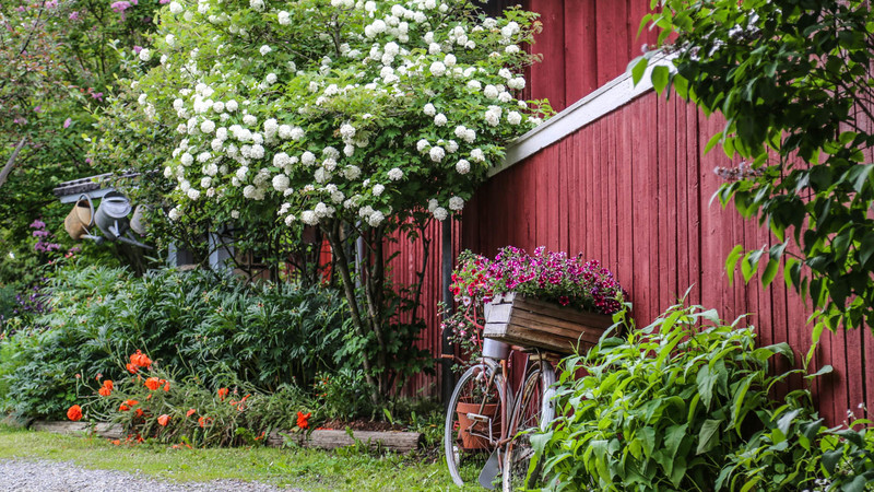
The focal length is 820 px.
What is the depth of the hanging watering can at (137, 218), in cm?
986.7
